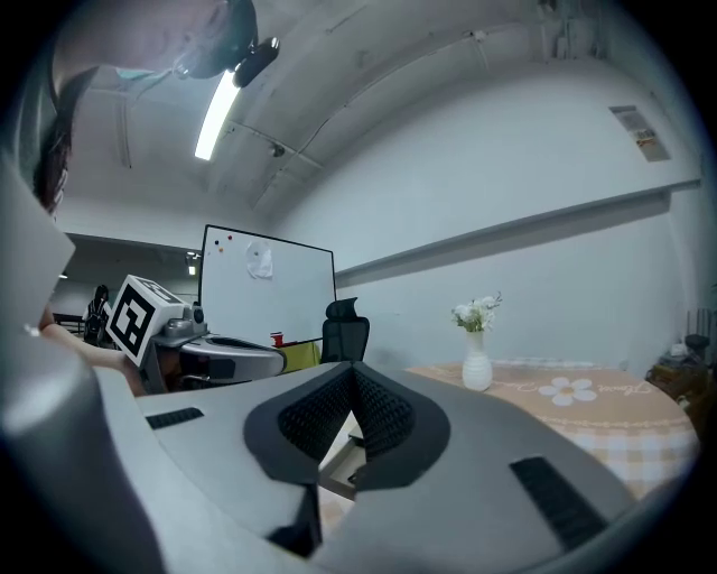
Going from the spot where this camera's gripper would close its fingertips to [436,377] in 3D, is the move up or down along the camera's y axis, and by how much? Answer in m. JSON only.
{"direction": "down", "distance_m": 0.339}

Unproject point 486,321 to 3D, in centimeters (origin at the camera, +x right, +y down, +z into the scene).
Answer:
(38.0, 11.6, 42.0)

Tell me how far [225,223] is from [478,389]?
11.855 feet

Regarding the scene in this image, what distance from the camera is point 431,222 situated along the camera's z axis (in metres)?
1.149

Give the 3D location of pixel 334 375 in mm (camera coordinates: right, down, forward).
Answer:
(-13, 52, 87)

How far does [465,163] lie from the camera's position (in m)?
0.970

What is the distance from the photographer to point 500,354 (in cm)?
90.0

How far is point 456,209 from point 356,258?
94.6 centimetres

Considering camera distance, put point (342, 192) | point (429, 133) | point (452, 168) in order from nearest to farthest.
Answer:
point (452, 168), point (429, 133), point (342, 192)

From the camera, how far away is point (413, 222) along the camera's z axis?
1239 mm

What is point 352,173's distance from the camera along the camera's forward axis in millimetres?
1711

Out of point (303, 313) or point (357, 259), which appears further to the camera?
point (357, 259)

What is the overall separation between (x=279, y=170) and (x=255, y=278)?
1.721 m

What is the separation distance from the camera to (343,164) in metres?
1.819

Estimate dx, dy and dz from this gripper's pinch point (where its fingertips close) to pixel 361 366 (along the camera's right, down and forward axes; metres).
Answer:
(0.009, 0.000, -0.007)

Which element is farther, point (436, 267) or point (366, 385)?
point (436, 267)

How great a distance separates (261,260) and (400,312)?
120.6cm

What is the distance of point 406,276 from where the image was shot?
4.613 ft

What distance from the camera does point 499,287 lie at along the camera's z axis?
949 mm

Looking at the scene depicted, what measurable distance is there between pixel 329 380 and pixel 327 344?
1.303m

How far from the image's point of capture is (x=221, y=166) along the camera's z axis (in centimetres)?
187.8

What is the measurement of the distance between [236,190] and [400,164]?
2874 mm

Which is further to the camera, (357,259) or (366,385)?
(357,259)

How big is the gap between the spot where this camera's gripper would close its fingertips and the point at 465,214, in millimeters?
1262

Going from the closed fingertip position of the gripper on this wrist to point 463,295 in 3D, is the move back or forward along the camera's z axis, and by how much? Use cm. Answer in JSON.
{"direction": "forward", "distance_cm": 99.9}

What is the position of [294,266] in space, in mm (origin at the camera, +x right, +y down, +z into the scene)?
(-548, -135, 1404)

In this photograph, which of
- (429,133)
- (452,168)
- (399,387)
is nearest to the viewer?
(399,387)
